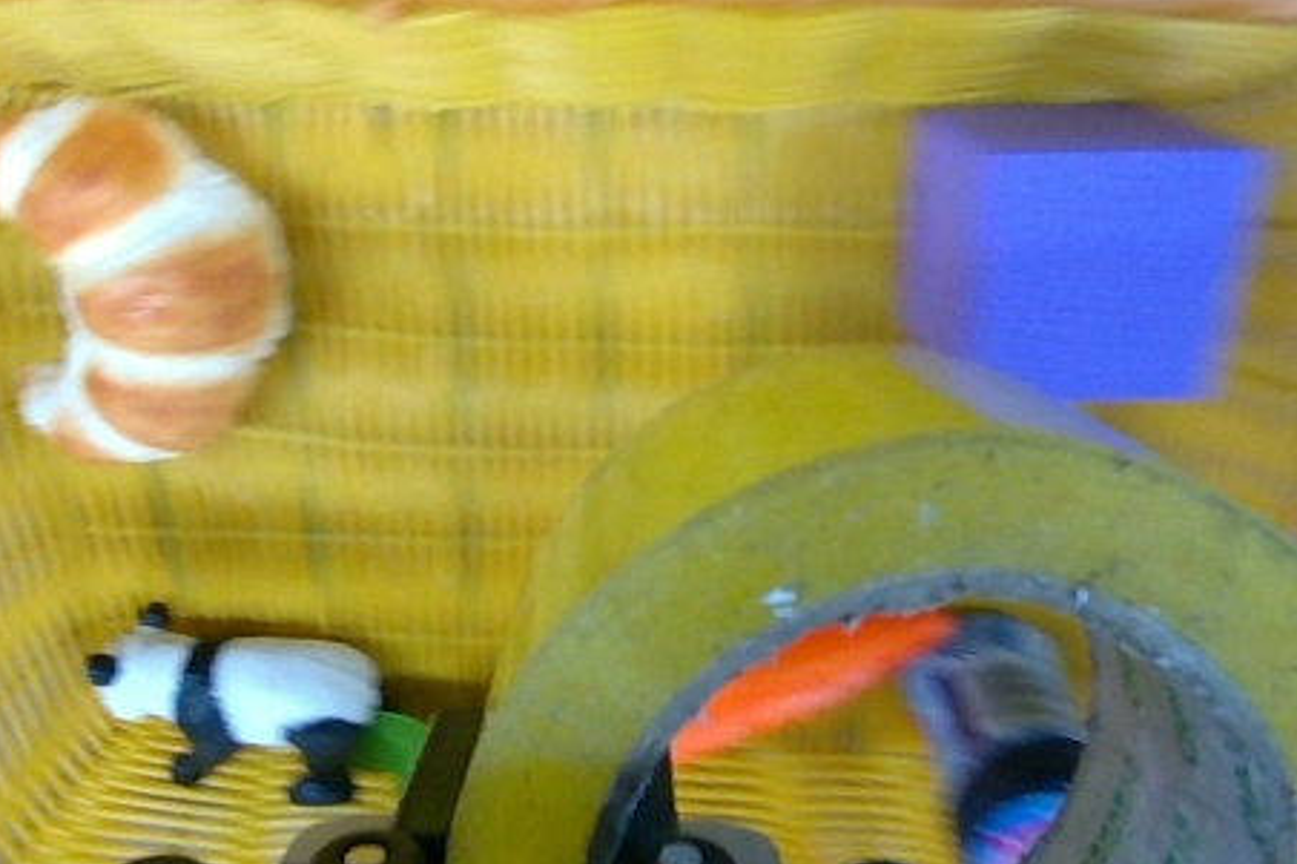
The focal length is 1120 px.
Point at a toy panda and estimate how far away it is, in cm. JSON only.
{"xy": [239, 696], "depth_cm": 34.1}
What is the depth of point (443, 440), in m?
0.341
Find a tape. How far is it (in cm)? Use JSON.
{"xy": [954, 733], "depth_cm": 31.7}
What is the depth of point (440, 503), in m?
0.349
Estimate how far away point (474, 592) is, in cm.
36.0
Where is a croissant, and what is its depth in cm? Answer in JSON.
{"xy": [153, 279], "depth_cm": 27.2}
